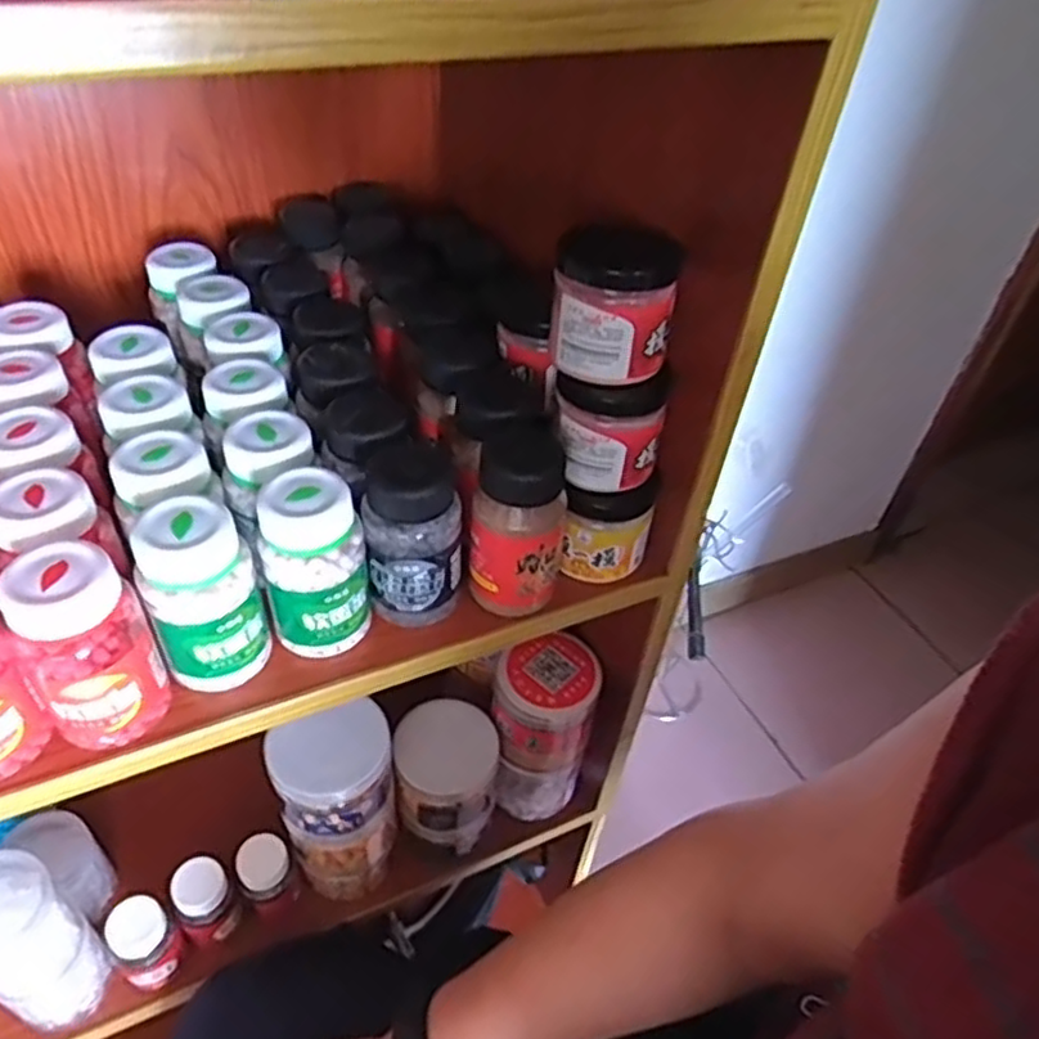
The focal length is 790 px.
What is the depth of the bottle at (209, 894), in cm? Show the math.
Edge pixels: (188, 858), (220, 941)
Physical size ≈ 6.6 cm
Apparent size = sqrt((220 - 188)^2 + (941 - 858)^2) = 89 px
Distance = focal length * physical size / apparent size = 790 * 6.6 / 89 = 58.6 cm
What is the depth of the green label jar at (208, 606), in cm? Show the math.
Edge pixels: (165, 500), (240, 686)
Physical size ≈ 10.1 cm
Apparent size = sqrt((240 - 165)^2 + (686 - 500)^2) = 201 px
Distance = focal length * physical size / apparent size = 790 * 10.1 / 201 = 39.7 cm
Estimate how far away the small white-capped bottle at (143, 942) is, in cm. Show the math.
Edge pixels: (119, 901), (169, 981)
Physical size ≈ 6.8 cm
Apparent size = sqrt((169 - 119)^2 + (981 - 901)^2) = 94 px
Distance = focal length * physical size / apparent size = 790 * 6.8 / 94 = 57.1 cm
